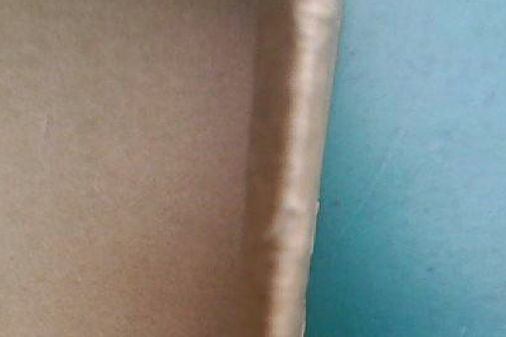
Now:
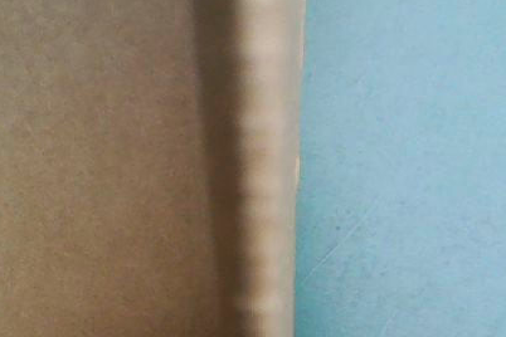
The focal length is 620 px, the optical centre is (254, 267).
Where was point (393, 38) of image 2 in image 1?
out of view
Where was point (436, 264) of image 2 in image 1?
out of view
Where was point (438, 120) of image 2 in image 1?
out of view
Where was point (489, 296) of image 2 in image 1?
out of view
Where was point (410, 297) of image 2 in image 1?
[474, 300]
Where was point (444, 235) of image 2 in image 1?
out of view
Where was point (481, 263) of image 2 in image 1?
out of view
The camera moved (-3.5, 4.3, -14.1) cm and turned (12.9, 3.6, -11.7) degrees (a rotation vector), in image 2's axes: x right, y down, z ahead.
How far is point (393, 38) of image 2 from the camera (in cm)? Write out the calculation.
In image 1: out of view, so can't triangulate
Depth ≈ 31.4 cm
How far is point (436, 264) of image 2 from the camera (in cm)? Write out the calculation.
In image 1: out of view, so can't triangulate
Depth ≈ 30.7 cm
